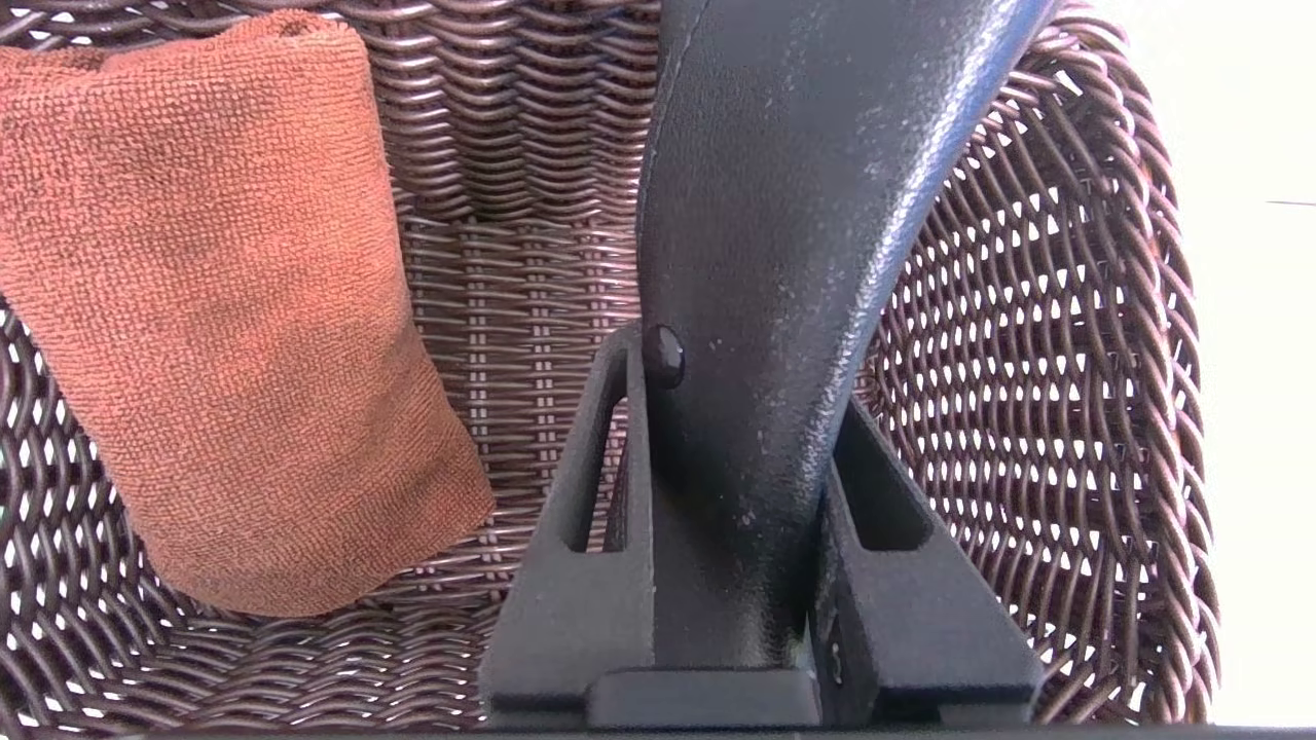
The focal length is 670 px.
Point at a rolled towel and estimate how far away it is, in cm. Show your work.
Pixel: (238, 339)
Edges: (148, 48), (309, 614)
Size in pixels = sqrt((309 - 148)^2 + (614 - 48)^2) = 588 px
Actual size: about 12.3 cm
Depth = focal length * actual size / size in pixels = 670 * 12.3 / 588 = 14.0 cm
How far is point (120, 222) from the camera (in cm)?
11.7
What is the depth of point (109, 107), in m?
0.11
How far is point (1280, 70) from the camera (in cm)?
32.6
